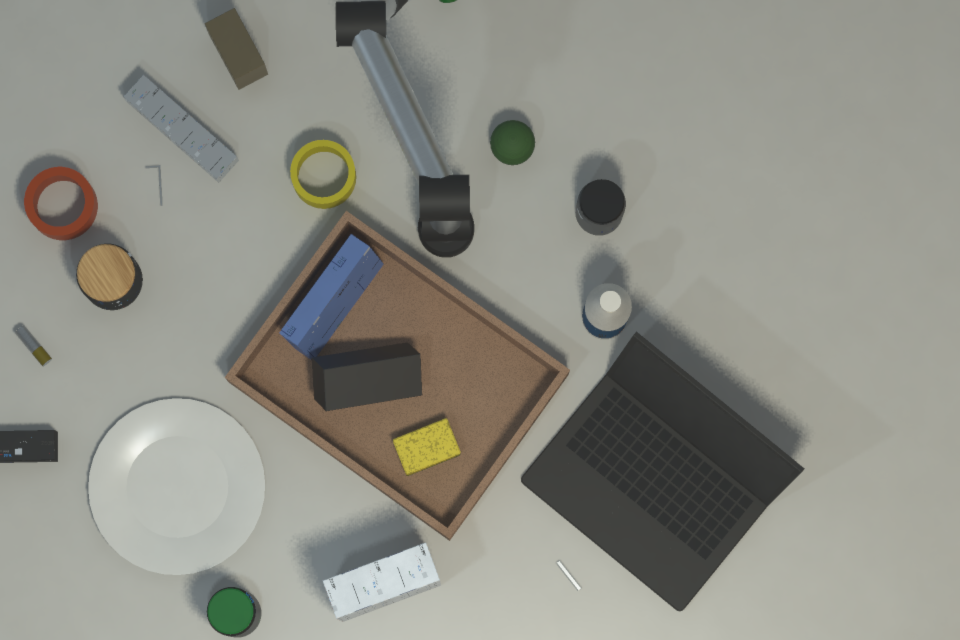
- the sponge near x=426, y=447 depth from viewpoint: 14.6 ft.
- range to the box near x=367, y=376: 14.4 ft.
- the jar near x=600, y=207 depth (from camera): 14.5 ft.
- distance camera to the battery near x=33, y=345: 14.7 ft.
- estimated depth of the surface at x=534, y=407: 14.5 ft.
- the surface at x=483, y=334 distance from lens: 14.8 ft.
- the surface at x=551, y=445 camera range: 14.7 ft.
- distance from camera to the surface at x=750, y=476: 14.5 ft.
